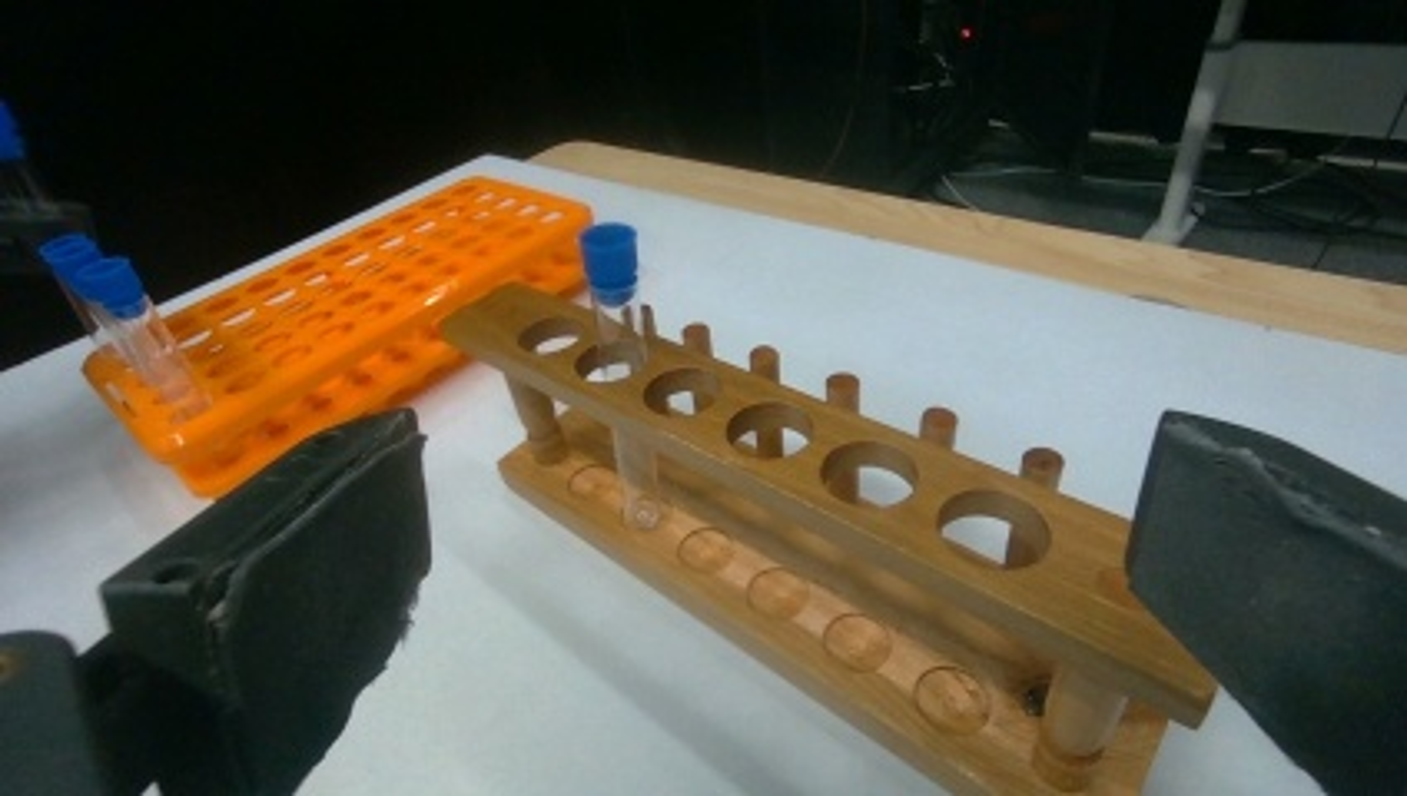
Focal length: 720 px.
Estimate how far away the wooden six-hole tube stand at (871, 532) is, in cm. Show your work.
Actual size ~ 24.2 cm
Edge pixels: (512, 285), (1163, 732)
Size in the image = sqrt((1163 - 512)**2 + (732 - 285)**2) = 790 px
Distance from the camera = focal length * actual size / size in the image = 720 * 24.2 / 790 = 22.1 cm
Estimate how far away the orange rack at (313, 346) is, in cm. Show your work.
Actual size ~ 23.8 cm
Edge pixels: (133, 435), (589, 212)
Size in the image = sqrt((589 - 133)**2 + (435 - 212)**2) = 508 px
Distance from the camera = focal length * actual size / size in the image = 720 * 23.8 / 508 = 33.7 cm
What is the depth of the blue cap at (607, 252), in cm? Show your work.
Actual size ~ 2.2 cm
Edge pixels: (607, 223), (607, 303)
Size in the image = 303 - 223 = 80 px
Distance from the camera = focal length * actual size / size in the image = 720 * 2.2 / 80 = 19.8 cm
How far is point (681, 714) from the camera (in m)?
0.22
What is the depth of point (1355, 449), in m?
0.26
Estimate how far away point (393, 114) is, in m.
1.20
